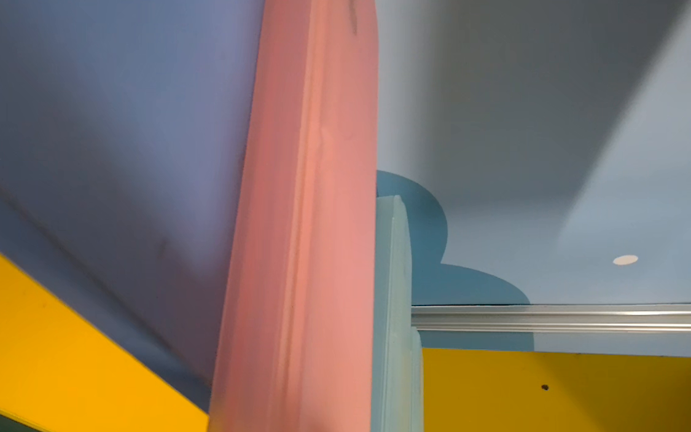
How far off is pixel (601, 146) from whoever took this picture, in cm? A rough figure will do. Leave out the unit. 45
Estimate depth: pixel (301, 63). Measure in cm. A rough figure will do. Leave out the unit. 10
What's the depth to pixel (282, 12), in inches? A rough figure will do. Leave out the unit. 4
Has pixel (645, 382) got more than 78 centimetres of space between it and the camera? no
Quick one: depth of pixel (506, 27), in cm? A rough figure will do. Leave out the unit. 35
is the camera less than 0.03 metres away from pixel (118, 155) no
